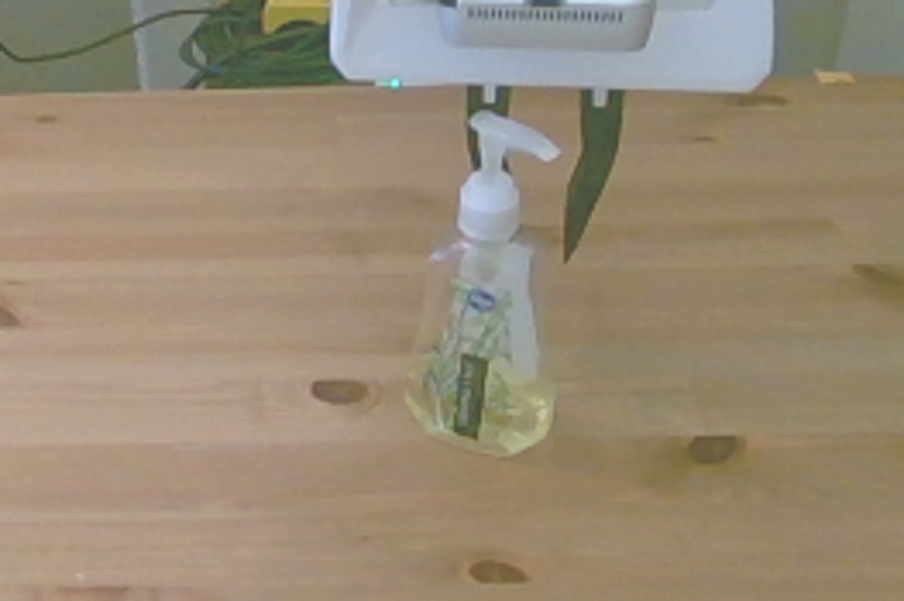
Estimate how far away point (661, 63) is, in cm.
60.2
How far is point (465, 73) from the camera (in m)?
0.62
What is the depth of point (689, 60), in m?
0.60
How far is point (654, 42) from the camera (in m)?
0.60
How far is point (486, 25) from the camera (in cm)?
61.0
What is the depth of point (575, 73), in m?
0.61
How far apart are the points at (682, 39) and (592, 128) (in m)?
0.06
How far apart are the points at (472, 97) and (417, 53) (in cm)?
3.6
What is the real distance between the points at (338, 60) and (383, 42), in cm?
2.3
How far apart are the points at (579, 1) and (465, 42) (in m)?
0.05
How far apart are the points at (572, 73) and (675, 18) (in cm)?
5.1
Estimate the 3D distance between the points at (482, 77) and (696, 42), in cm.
9.5
